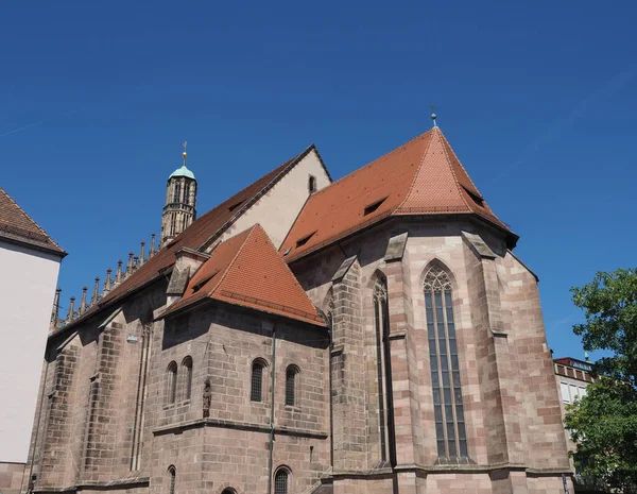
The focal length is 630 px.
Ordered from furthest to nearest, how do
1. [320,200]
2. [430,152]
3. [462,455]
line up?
[320,200] → [430,152] → [462,455]

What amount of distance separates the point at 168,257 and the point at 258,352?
10.9 meters

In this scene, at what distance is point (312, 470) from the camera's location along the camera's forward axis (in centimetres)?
1894

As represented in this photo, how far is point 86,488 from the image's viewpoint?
73.7ft

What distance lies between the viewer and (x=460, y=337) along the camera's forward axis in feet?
61.5

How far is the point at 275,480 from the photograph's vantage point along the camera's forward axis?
1795 centimetres

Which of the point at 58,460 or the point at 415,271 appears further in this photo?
the point at 58,460

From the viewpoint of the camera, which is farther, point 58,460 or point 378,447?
point 58,460

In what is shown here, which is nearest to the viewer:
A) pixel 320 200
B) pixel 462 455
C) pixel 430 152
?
pixel 462 455

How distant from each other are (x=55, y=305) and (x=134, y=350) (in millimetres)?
19022

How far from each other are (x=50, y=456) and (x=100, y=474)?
14.7ft

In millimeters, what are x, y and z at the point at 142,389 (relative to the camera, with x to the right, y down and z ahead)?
(-6754, 5468, 24094)

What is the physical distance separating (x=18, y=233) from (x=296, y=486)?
34.7ft

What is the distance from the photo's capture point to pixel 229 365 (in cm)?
1802

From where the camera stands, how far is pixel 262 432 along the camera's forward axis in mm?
18016

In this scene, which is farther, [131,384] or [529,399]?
[131,384]

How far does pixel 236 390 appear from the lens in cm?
1791

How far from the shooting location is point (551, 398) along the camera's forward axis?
60.9 ft

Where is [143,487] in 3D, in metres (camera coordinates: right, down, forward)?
(-5.58, 7.66, 20.02)

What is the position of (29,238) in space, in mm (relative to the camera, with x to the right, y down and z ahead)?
(-7839, -230, 16984)

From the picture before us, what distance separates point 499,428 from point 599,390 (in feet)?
22.6

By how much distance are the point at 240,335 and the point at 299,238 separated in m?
7.34

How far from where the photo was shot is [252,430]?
58.4 feet
